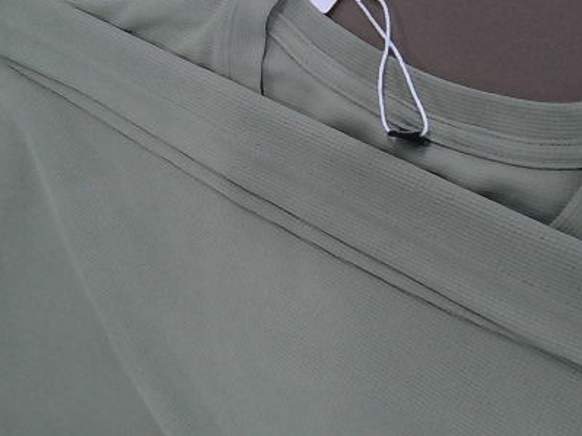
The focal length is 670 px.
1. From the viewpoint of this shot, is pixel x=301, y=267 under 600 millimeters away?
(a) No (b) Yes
(b)
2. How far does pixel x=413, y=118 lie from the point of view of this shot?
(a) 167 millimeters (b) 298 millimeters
(b)
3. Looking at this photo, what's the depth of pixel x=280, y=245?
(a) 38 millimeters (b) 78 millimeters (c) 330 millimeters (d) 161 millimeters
(c)
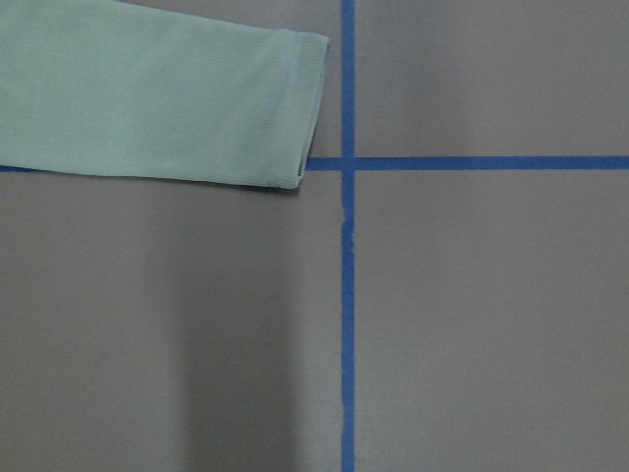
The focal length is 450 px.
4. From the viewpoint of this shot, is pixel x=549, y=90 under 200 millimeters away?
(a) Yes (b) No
(b)
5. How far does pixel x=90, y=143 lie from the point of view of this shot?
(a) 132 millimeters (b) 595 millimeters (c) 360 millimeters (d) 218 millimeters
(c)
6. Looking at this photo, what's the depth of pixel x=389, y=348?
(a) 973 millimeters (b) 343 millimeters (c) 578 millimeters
(b)
